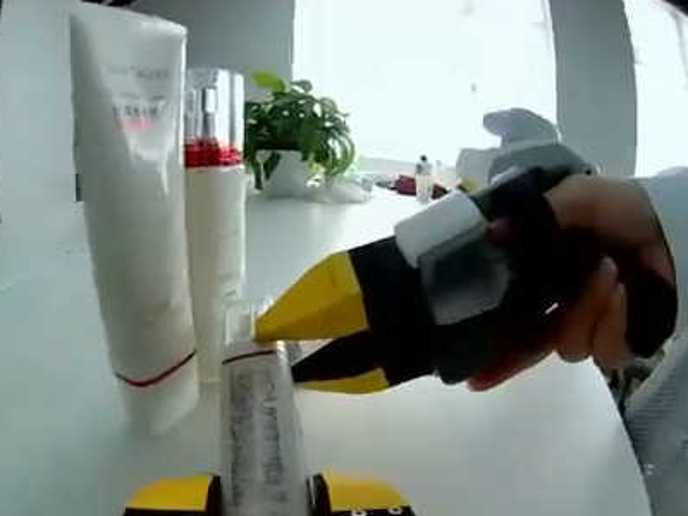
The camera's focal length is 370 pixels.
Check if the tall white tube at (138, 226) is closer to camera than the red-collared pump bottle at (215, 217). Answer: yes
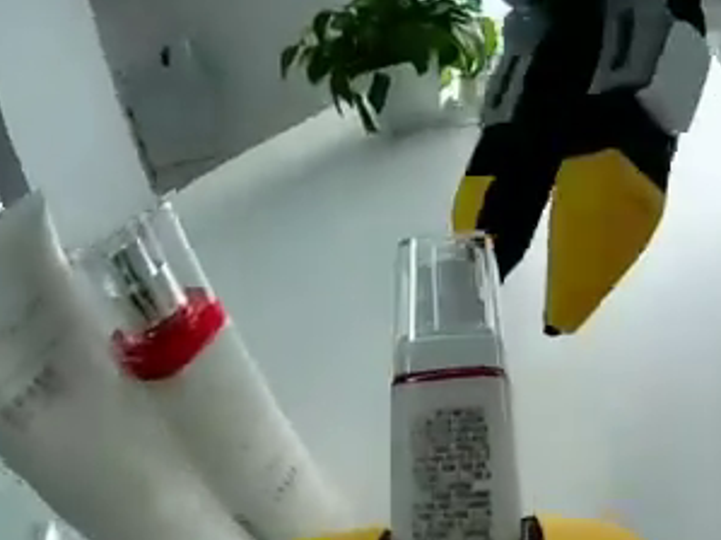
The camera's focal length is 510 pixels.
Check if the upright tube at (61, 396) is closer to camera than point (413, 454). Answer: no
